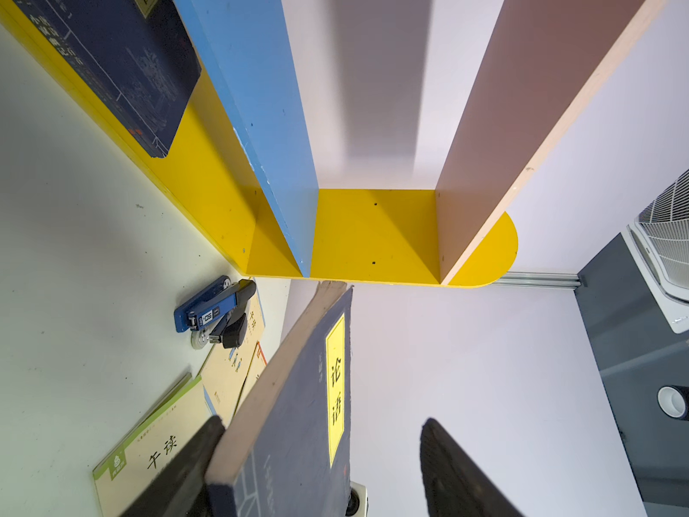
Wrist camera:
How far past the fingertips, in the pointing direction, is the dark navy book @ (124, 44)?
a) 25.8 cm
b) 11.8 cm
a
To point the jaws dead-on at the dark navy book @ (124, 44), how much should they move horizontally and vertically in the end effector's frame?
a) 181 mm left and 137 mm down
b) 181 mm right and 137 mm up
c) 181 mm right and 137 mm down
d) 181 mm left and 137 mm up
d
